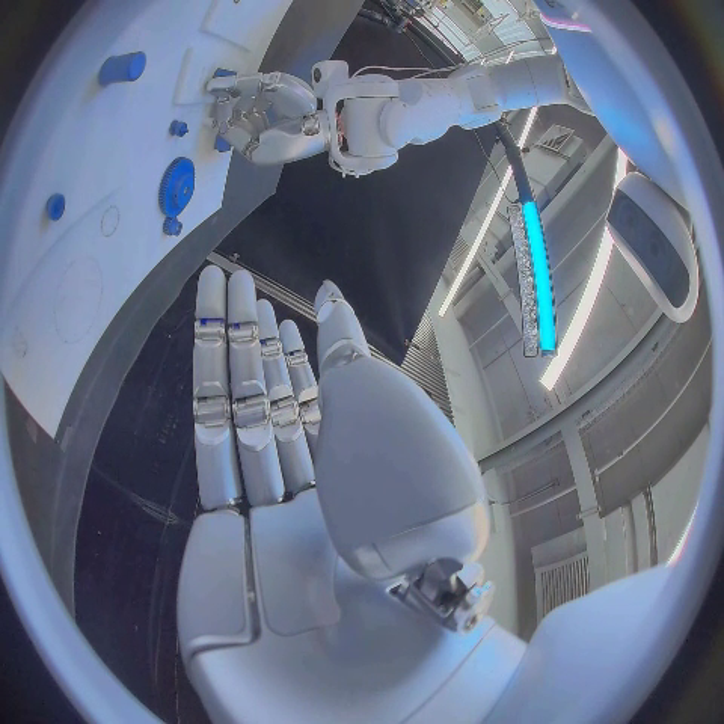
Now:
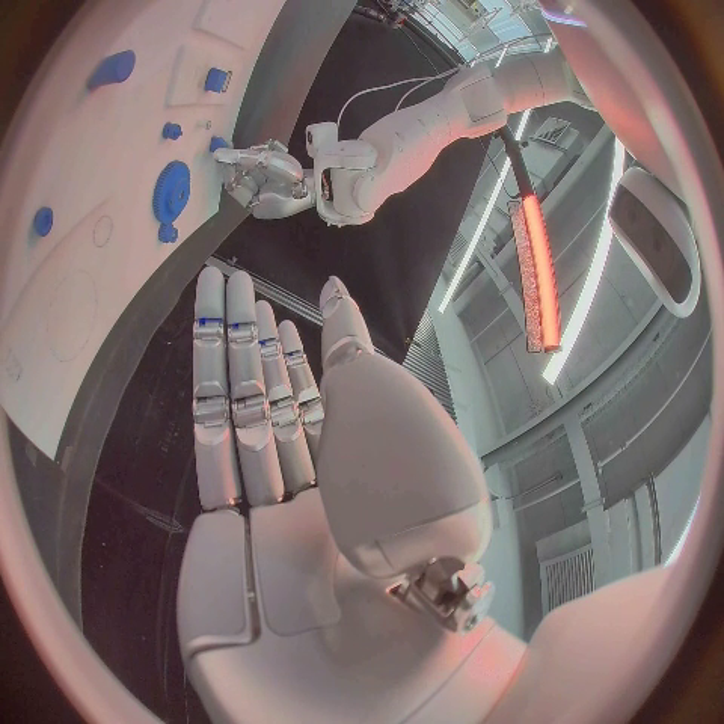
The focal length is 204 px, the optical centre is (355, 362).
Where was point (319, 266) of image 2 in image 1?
[319, 266]
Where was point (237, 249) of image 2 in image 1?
[239, 246]
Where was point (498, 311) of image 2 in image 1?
[498, 316]
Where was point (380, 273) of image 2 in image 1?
[381, 275]
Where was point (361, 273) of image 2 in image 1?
[361, 274]
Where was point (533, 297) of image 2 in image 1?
[530, 301]
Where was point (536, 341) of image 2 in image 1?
[532, 345]
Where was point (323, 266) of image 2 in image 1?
[324, 265]
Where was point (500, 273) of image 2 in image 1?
[500, 278]
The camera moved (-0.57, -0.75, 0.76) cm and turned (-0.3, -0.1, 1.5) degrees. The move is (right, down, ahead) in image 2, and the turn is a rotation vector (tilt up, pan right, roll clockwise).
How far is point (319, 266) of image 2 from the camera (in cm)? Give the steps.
Match in image 1: (319, 266)
Lens distortion: too large to triangulate
Depth ≈ 114.6 cm
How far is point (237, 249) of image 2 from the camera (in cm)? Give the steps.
Match in image 1: (239, 246)
Lens distortion: too large to triangulate
Depth ≈ 91.4 cm
